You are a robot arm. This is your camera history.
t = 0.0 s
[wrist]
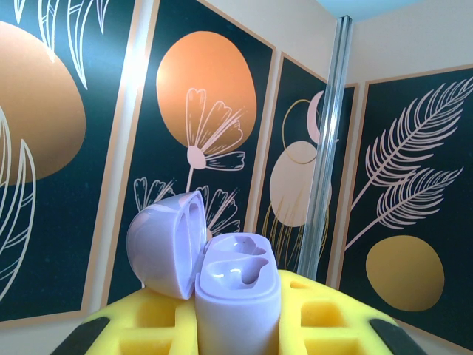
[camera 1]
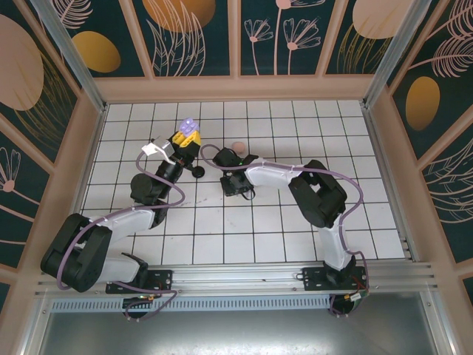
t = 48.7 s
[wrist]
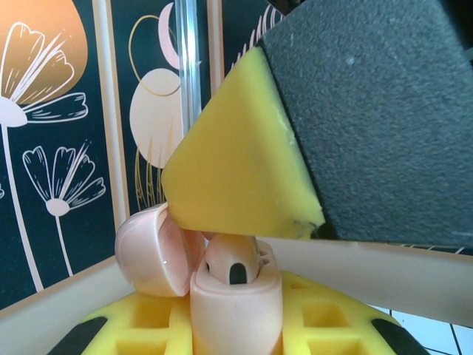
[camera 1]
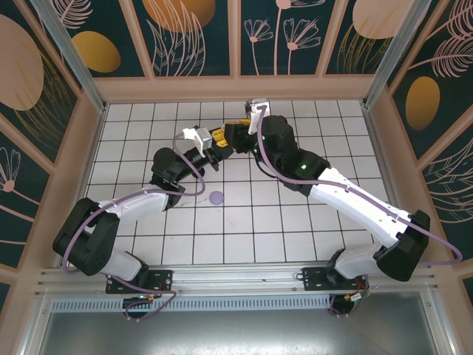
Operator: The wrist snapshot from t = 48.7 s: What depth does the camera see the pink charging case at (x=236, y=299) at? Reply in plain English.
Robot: I'd say 2.7 inches.
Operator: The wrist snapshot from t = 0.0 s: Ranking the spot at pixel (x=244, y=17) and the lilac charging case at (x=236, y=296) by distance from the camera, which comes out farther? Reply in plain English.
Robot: The spot at pixel (x=244, y=17) sits farther back.
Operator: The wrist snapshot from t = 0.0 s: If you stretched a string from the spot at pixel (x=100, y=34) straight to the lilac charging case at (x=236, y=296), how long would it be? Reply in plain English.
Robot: It's about 21.2 inches.
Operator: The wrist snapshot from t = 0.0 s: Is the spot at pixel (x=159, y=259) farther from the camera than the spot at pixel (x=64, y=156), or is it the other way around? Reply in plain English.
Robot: The spot at pixel (x=64, y=156), it's more distant.
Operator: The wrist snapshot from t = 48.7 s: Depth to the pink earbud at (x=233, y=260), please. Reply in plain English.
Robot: It's about 2.9 inches away.
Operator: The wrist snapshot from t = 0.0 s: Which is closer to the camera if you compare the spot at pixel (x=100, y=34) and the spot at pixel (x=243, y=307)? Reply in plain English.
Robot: The nearer one is the spot at pixel (x=243, y=307).
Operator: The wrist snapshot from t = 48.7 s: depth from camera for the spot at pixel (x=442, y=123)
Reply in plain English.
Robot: It's roughly 1.8 inches from the lens.
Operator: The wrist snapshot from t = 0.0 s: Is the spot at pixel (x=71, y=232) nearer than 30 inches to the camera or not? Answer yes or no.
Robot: Yes.
